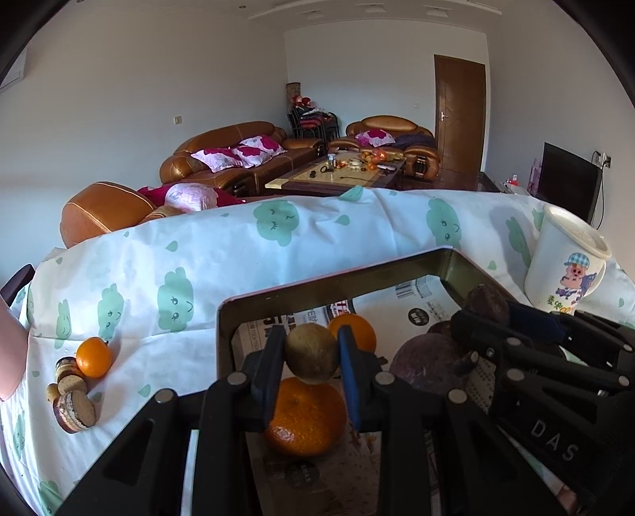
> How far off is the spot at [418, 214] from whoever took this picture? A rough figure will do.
Depth: 9 in.
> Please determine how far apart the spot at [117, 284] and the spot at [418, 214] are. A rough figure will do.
Close to 13 in.
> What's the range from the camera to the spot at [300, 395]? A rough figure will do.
It's 4 in away.
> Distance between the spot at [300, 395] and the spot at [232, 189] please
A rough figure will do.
roughly 79 in
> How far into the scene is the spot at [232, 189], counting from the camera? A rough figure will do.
That's 73 in.
